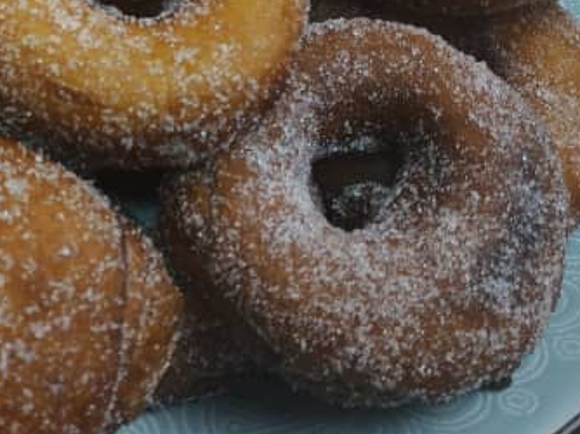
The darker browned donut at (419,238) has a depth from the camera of 37.4 cm.
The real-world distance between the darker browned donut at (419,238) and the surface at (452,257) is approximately 0.8 cm.
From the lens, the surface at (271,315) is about 36.4 cm away.
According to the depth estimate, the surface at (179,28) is 37.5 cm from the camera.
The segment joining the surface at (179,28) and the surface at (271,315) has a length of 6.1 cm.
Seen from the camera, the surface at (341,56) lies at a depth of 39.5 cm.
